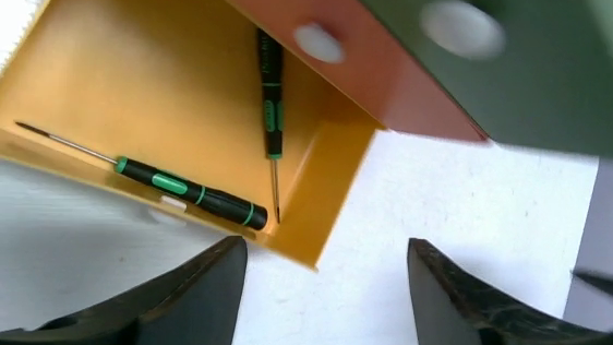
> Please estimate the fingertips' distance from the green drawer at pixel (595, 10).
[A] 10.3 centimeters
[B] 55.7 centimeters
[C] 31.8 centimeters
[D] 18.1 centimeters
[A]
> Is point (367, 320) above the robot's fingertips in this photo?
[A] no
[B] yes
[A]
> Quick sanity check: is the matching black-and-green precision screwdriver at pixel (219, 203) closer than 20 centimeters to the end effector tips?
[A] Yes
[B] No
[A]
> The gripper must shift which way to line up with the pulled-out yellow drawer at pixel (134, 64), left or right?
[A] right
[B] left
[B]
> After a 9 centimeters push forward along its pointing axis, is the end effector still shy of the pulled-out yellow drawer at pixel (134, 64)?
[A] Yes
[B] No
[A]
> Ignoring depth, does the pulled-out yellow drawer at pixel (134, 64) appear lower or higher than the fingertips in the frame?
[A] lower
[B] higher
[B]
